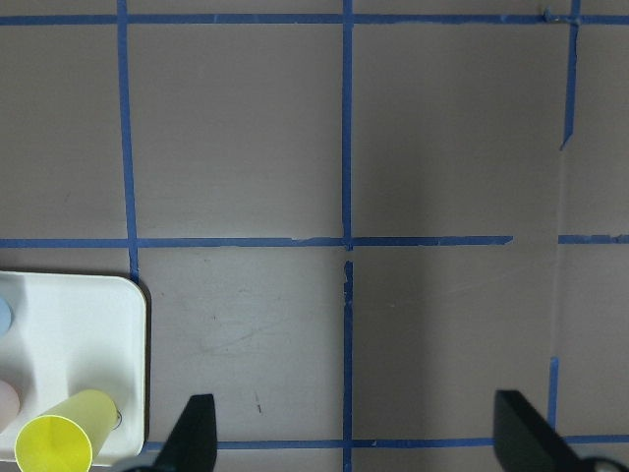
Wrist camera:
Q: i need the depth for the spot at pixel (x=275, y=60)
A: Looks like 493 mm.
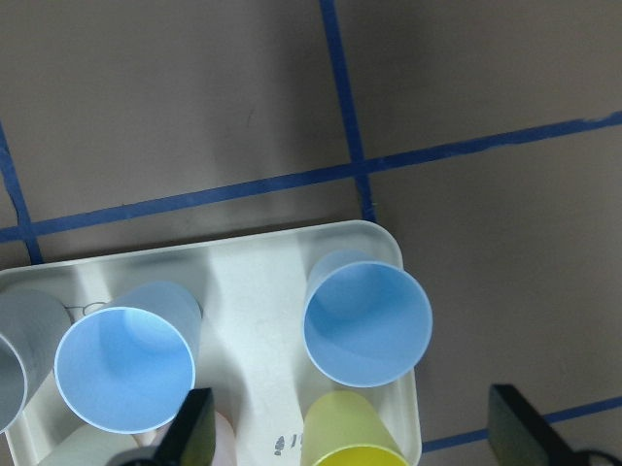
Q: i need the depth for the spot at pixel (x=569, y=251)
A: Looks like 359 mm.
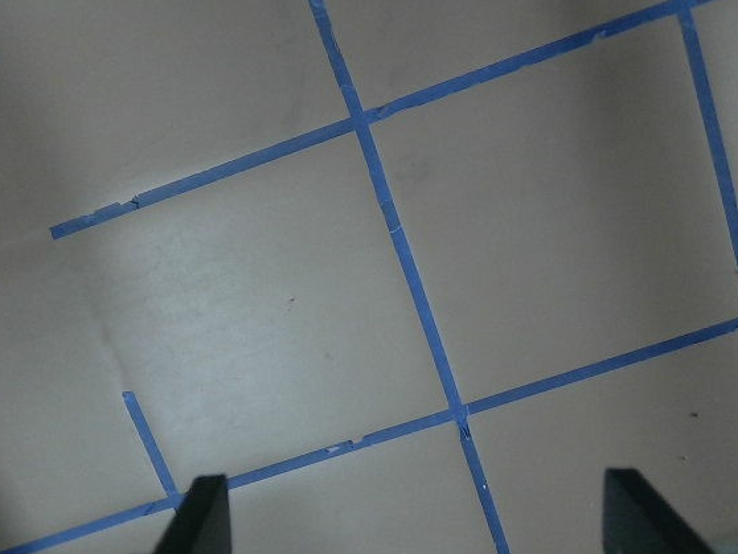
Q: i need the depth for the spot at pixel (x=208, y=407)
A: Looks like 500 mm.
